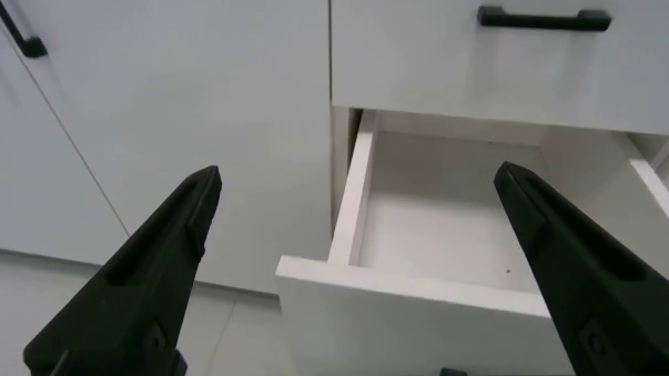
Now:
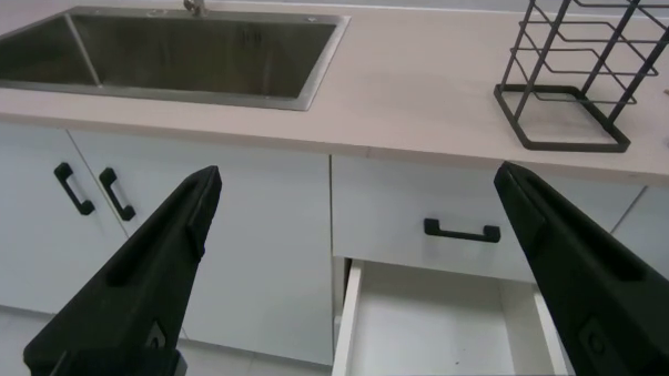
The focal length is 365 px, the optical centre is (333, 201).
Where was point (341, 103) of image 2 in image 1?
out of view
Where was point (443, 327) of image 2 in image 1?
[487, 233]
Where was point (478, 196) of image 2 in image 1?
out of view
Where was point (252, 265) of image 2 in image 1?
[219, 136]
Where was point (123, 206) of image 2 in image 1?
[25, 37]
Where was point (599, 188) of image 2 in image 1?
out of view
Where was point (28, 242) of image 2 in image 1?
out of view
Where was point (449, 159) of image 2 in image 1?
out of view
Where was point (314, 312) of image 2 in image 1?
[308, 217]
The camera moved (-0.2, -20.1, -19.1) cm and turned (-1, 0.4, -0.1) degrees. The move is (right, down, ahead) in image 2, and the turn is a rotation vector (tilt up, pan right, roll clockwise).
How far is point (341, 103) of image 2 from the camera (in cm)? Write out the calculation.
Same point in image 1: out of view, so can't triangulate
Depth ≈ 49.5 cm
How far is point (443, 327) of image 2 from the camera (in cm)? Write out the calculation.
Same point in image 1: (487, 233)
Lens distortion: small
With the camera's turn undone = (487, 233) rotated by (1, -0.4, 0.1) degrees = (484, 227)
Disparity in y = 227 − 327 = -100 px
Pixels from centre = 227 − 201 = 26 px
Depth = (focal length × move down − pixels from centre × move ahead) ÷ disparity = (365 × (-20.1) − 26 × (-19.1)) ÷ (-100) = (-7336.5 − (-496.6)) ÷ (-100) = -6839.9 ÷ (-100) = 68.4 cm
